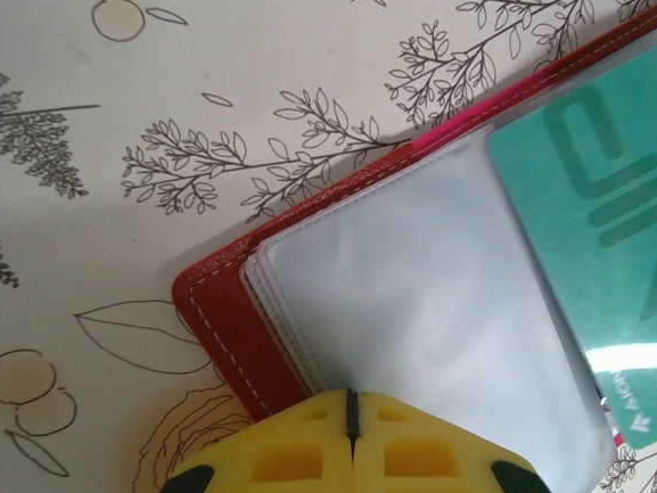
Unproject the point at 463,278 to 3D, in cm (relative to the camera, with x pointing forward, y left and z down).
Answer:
(9.5, -2.9, 0.7)

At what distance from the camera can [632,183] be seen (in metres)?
0.097

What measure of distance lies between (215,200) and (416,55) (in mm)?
55

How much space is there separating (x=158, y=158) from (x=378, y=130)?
1.81 inches

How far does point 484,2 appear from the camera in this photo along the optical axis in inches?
4.10

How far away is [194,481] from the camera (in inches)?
2.39

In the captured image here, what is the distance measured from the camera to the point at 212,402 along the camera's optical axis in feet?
0.297

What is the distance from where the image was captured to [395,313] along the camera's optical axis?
9.1 cm

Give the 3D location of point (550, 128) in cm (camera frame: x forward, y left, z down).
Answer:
(9.5, -4.8, -2.6)

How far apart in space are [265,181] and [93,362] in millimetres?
47

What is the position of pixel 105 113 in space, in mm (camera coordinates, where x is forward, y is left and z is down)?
(82, 40, -24)

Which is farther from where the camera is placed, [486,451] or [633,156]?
[633,156]

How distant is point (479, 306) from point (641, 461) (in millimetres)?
90

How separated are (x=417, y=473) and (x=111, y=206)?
7.1 cm

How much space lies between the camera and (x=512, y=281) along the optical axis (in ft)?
0.321

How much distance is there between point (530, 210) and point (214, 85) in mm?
71

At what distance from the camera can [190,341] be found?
0.088 metres

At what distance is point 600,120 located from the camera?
9.5cm

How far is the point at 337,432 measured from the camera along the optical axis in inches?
2.86

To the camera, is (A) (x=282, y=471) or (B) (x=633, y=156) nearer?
(A) (x=282, y=471)

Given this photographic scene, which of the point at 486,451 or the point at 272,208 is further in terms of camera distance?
the point at 272,208
